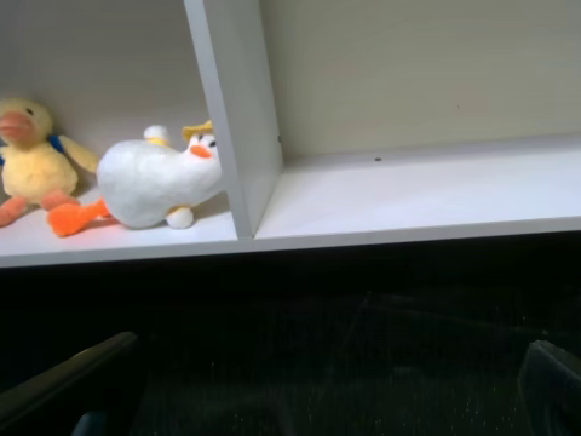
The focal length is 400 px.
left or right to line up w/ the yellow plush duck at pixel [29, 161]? My answer: left.
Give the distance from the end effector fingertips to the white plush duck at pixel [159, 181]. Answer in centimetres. The gap is 27.9 cm.
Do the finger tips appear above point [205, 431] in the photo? Yes.
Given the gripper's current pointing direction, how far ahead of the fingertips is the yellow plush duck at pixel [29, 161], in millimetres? That'd be 303 mm.
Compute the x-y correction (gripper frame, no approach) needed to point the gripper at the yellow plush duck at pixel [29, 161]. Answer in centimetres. Move the gripper 31.5 cm left and 6.2 cm down.
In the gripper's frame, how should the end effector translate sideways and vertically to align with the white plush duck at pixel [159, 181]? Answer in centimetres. To center the white plush duck at pixel [159, 181] on the tool axis, the gripper moves 14.9 cm left and 5.2 cm down.
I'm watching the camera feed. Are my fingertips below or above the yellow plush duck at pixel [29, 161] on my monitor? The fingertips appear below the yellow plush duck at pixel [29, 161] in the photo.
